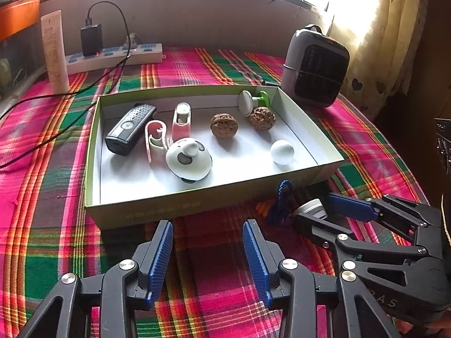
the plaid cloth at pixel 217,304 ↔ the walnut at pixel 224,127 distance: 164 millimeters.
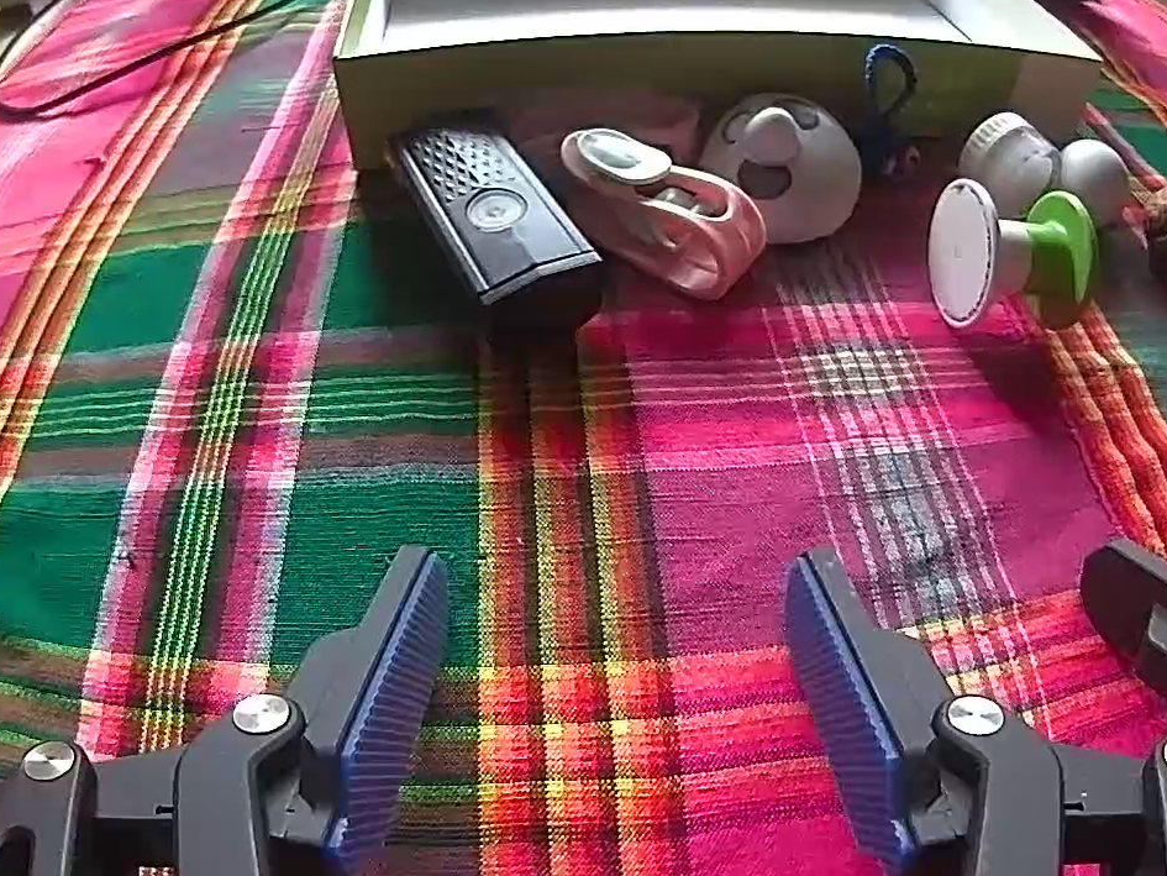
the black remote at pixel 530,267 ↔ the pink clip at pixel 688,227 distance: 35 millimeters.
